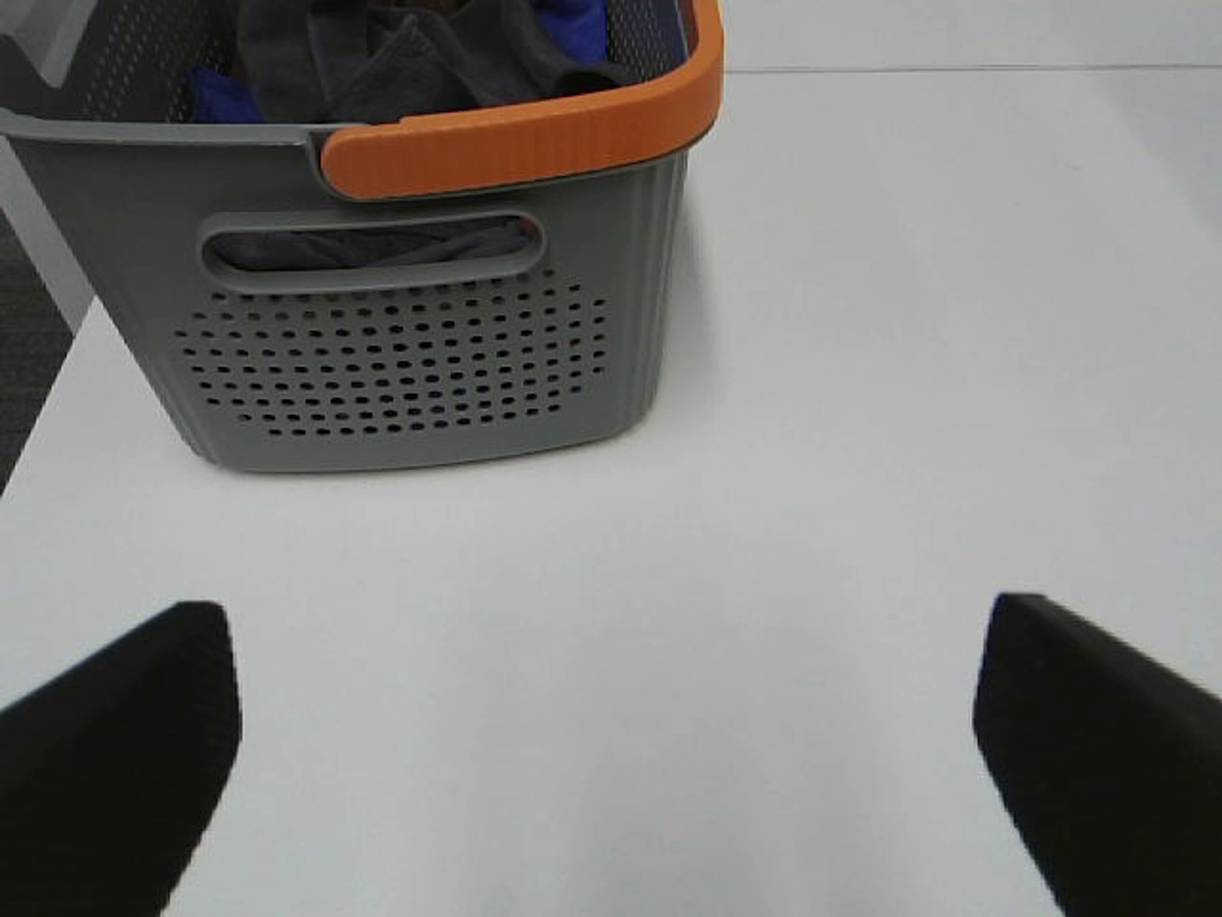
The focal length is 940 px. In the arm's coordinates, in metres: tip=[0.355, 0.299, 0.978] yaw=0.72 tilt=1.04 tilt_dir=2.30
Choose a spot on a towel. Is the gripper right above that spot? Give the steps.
Towel: at (390, 69)
Going straight down, the gripper lands: below the image
Error right in the image ≈ -0.103 m
Error up in the image ≈ 0.370 m
Image right, in the arm's axes = (cos(yaw), sin(yaw)) = (cos(0.72), sin(0.72)) = (0.752, 0.659)
Image up, in the arm's axes = (-sin(yaw), cos(yaw)) = (-0.659, 0.752)
Move = error right × image right + error up × image up = -0.103 × (0.752, 0.659) + 0.370 × (-0.659, 0.752) = (-0.321, 0.210) m
New position = tip + move = (0.355, 0.299) + (-0.321, 0.210) = (0.034, 0.509) m
Length of the move = √((-0.321)² + 0.210²) = 0.384 m
Lined up (within 0.02 m)? 0.384 ≥ 0.02, so no
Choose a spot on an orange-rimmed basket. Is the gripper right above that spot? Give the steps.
Orange-rimmed basket: at (516, 159)
Going straight down, the gripper lands: below the image
Error right in the image ≈ -0.029 m
Error up in the image ≈ 0.210 m
Image right, in the arm's axes = (cos(yaw), sin(yaw)) = (cos(0.72), sin(0.72)) = (0.752, 0.659)
Image up, in the arm's axes = (-sin(yaw), cos(yaw)) = (-0.659, 0.752)
Move = error right × image right + error up × image up = -0.029 × (0.752, 0.659) + 0.210 × (-0.659, 0.752) = (-0.160, 0.139) m
New position = tip + move = (0.355, 0.299) + (-0.160, 0.139) = (0.195, 0.438) m
Length of the move = √((-0.160)² + 0.139²) = 0.212 m
Lined up (within 0.02 m)? 0.212 ≥ 0.02, so no
